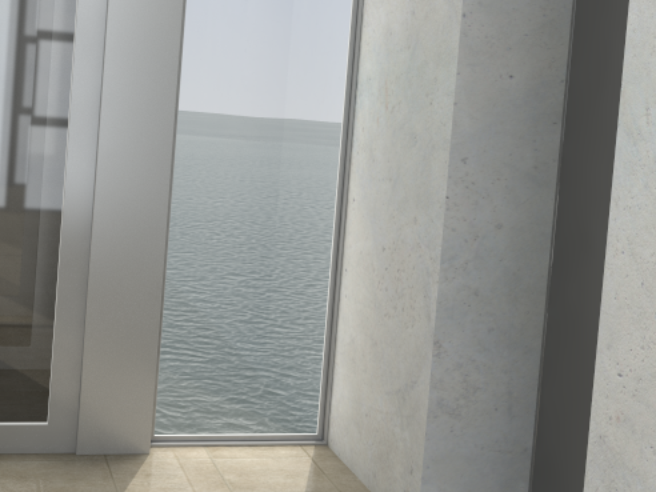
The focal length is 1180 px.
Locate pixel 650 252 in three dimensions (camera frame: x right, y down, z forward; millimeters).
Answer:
(653, 12, 2413)

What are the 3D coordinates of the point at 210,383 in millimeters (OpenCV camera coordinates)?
(-422, 487, 4272)

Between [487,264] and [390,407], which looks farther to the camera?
[390,407]

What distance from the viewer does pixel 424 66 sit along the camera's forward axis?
11.8ft

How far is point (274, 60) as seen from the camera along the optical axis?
416cm

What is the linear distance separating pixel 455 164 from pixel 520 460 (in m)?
0.92

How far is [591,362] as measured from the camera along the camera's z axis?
3.30 meters

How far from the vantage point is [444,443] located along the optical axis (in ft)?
11.6

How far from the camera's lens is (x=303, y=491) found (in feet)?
12.8

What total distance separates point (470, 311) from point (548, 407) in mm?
367

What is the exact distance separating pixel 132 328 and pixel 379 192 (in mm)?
955

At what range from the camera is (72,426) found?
160 inches

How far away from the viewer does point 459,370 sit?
3.52 m

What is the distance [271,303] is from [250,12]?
41.1 inches

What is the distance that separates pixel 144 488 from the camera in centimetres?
379

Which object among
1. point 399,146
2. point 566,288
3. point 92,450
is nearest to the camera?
point 566,288

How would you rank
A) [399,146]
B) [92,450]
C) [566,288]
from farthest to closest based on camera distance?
[92,450]
[399,146]
[566,288]

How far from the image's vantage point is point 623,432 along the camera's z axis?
2.50 metres

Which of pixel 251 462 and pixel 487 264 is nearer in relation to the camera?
pixel 487 264

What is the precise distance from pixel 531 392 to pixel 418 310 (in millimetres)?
418

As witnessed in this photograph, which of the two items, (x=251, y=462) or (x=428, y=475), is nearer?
(x=428, y=475)

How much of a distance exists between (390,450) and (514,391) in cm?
46

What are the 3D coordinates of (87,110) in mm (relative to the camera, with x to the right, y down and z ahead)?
(-801, -452, 3905)
